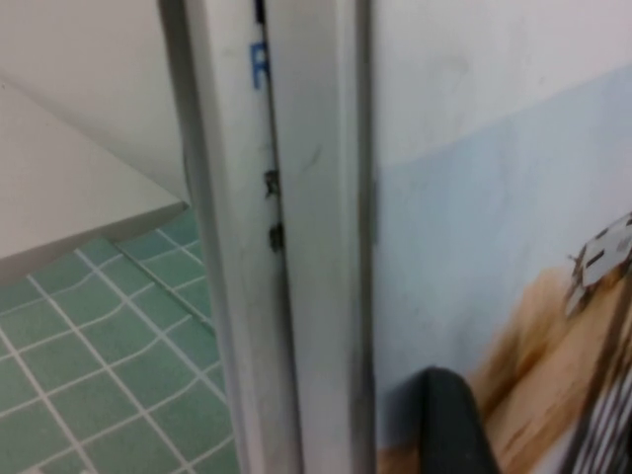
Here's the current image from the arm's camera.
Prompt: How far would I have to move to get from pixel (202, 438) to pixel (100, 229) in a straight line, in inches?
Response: It comes to 9.6 inches.

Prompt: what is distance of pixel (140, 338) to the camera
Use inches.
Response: Roughly 16.7 inches from the viewpoint.

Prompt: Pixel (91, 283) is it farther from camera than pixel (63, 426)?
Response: Yes

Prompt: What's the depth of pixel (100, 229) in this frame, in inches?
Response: Approximately 20.7 inches.

